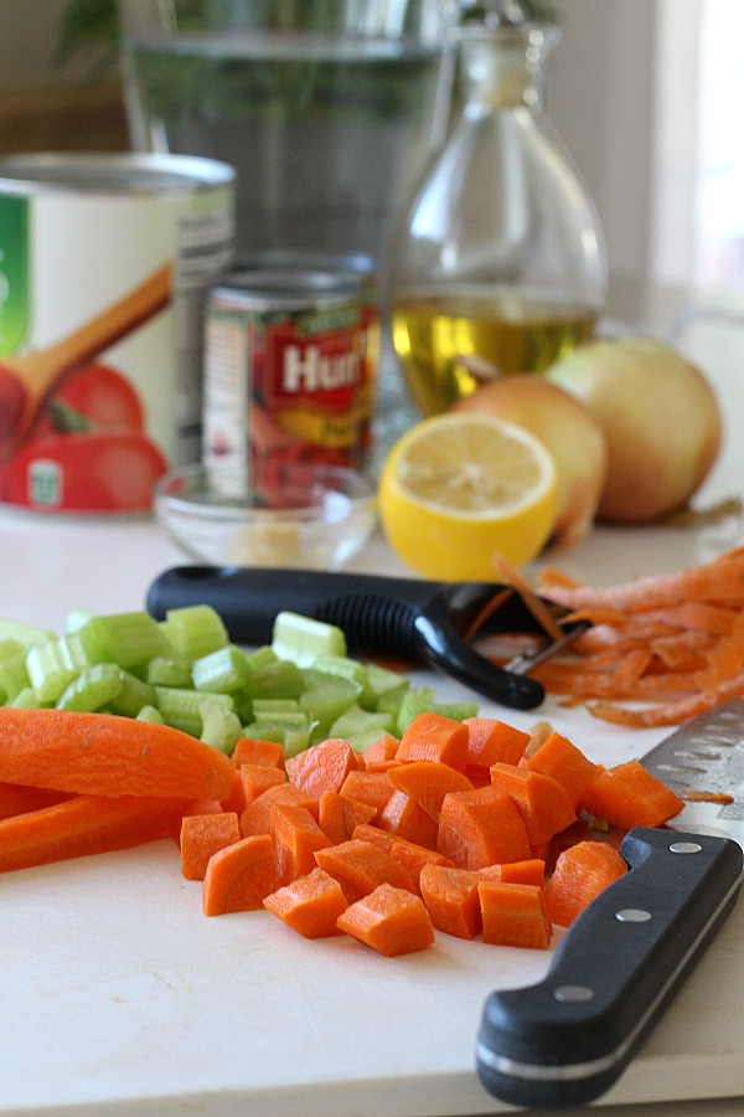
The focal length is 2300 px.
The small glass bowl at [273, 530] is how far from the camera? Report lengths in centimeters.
77.5 cm from the camera.
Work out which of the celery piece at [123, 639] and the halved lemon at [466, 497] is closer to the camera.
The celery piece, it seems.
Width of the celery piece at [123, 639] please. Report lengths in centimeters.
Approximately 1.5 cm.
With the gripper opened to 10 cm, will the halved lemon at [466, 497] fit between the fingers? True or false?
true
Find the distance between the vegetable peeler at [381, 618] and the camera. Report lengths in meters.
Somewhere near 0.698 m.
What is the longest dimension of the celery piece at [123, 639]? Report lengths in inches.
I'd put the celery piece at [123, 639] at 1.0 in.
